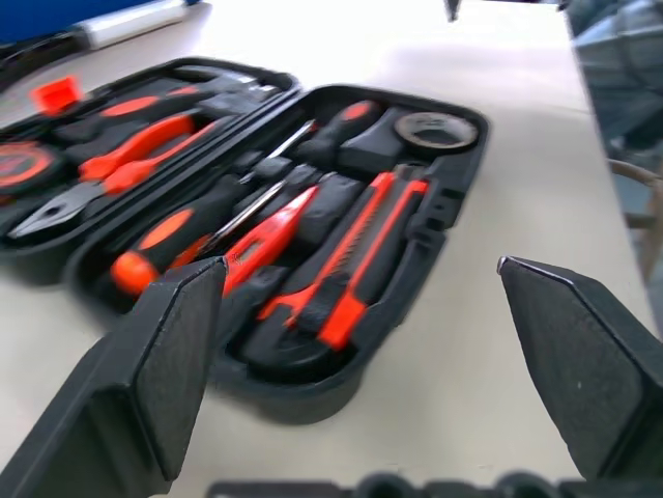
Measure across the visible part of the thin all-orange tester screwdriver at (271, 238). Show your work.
Physical span ≈ 1.8 cm
Edge pixels: (259, 223), (281, 252)
Span in pixels = √((281 − 259)² + (252 − 223)²) = 36 px
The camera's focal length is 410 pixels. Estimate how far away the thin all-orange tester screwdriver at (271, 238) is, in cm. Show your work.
Distance from the camera = focal length × physical span / span in pixels = 410 × 1.8 / 36 = 20.5 cm
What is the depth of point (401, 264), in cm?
18.0
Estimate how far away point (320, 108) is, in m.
0.30
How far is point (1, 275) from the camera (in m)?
0.20
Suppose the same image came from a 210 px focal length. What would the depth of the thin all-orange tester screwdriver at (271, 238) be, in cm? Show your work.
Distance from the camera = focal length × physical span / span in pixels = 210 × 1.8 / 36 = 10.5 cm
